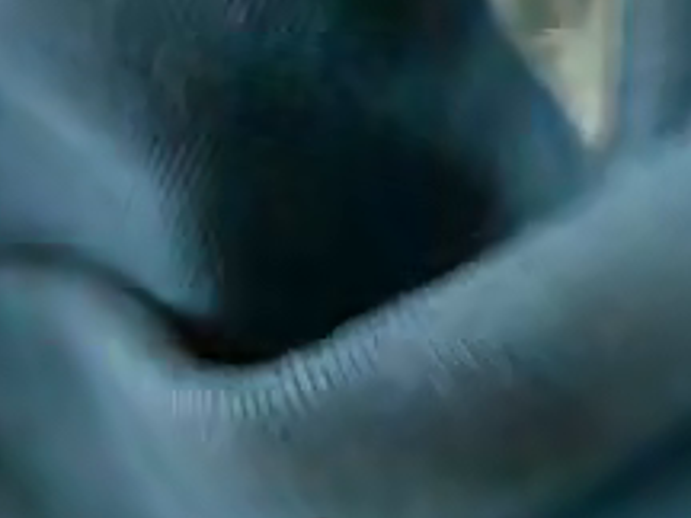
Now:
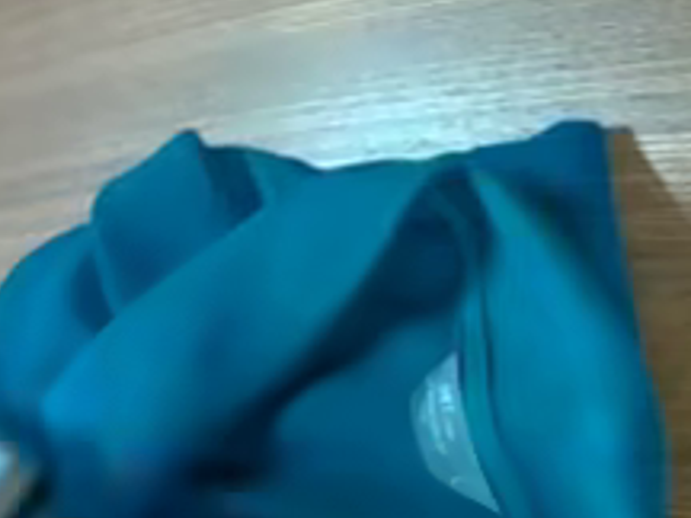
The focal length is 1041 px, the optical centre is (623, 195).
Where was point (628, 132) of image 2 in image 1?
out of view
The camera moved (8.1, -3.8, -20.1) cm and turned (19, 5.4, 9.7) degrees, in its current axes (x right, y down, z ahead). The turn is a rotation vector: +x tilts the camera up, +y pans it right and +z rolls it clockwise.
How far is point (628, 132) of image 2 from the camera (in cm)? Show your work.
Same point in image 1: out of view, so can't triangulate
Depth ≈ 33.2 cm
